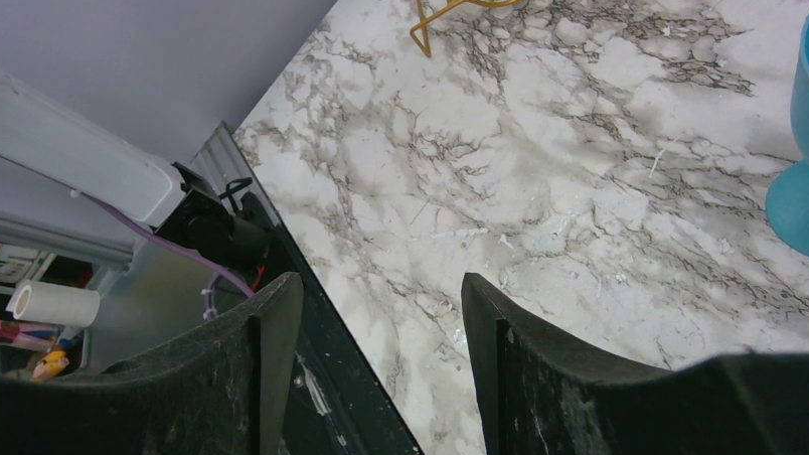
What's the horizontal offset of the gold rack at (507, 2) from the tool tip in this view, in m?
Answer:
Estimate: 0.125 m right.
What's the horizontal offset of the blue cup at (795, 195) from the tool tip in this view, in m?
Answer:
Estimate: 0.265 m right.
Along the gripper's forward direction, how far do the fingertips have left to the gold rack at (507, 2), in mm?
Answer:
The gold rack at (507, 2): 409 mm.
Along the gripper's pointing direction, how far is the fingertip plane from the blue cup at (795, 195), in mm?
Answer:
It's 115 mm.
